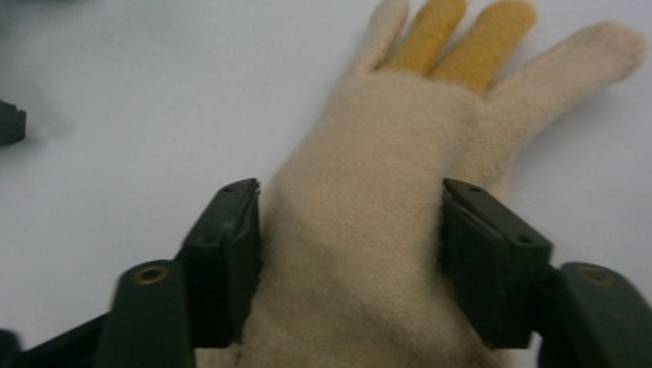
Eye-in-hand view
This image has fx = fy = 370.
<question>camera to the spot at pixel 540,206 distance pls
I need it in inches.</question>
<answer>5 in</answer>
<question>Range to the spot at pixel 303,323? I need it in inches.</question>
<answer>3 in</answer>
<question>Between the spot at pixel 545,192 and the spot at pixel 320,48, what's closest to the camera?</question>
<answer>The spot at pixel 545,192</answer>
<question>the spot at pixel 78,253 further than 8 in from cam
Write 1 for yes and 0 for no.</question>
<answer>0</answer>
<question>Say whether the spot at pixel 590,133 is located less than 9 in from the camera that shot this. Write 1 for yes and 0 for no.</question>
<answer>1</answer>
